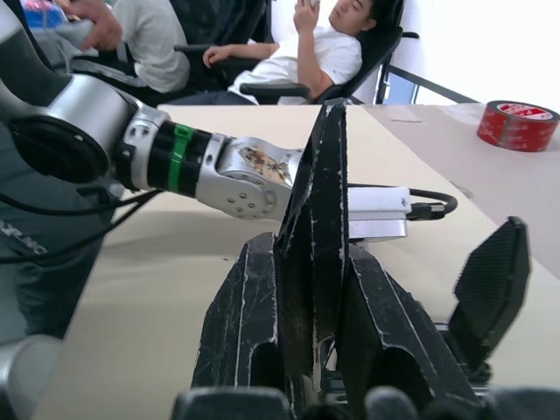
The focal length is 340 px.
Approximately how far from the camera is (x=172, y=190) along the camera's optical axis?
0.872 feet

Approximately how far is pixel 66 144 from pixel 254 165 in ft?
0.425

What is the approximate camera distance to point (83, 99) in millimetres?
239

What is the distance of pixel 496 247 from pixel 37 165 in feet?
0.964

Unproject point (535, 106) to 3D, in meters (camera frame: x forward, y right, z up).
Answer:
(0.566, 0.421, 0.169)

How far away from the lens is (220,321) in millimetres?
63

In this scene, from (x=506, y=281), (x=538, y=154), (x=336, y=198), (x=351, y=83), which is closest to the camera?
(x=336, y=198)

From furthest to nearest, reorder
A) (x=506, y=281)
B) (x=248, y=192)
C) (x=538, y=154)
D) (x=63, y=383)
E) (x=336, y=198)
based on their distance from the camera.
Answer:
(x=538, y=154) > (x=248, y=192) > (x=63, y=383) > (x=506, y=281) > (x=336, y=198)

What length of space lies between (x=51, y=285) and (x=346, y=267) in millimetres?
644

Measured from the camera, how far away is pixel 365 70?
4.357 ft

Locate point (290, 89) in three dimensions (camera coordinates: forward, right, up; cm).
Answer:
(116.3, 3.1, 40.0)

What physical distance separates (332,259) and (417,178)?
1.328 feet

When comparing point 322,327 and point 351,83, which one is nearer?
point 322,327

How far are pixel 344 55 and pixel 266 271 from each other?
4.535 feet

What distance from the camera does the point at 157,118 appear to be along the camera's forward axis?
0.256 m

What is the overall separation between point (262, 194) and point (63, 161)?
14.5 centimetres

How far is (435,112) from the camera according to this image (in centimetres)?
67.7

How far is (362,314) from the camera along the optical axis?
6.5 centimetres

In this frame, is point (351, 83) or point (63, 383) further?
point (351, 83)

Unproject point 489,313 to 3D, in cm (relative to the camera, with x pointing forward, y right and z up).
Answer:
(13.6, 8.3, -4.2)

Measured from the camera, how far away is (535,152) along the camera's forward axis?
529 mm

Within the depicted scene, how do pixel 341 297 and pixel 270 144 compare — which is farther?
pixel 270 144

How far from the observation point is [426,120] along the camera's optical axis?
25.00 inches
